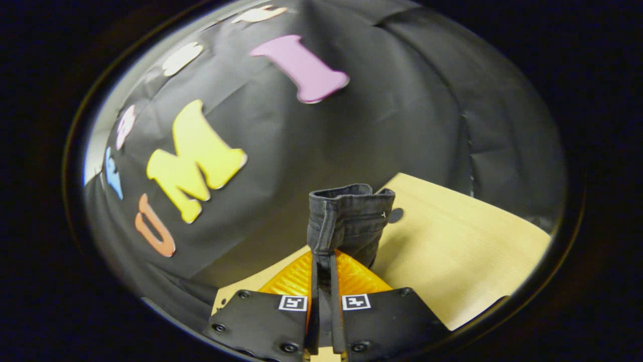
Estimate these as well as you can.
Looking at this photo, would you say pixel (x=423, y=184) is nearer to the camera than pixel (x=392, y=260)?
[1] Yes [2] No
2
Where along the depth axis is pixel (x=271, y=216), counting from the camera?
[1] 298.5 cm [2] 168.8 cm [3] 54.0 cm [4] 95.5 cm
3
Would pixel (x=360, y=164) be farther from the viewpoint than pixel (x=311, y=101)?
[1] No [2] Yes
2
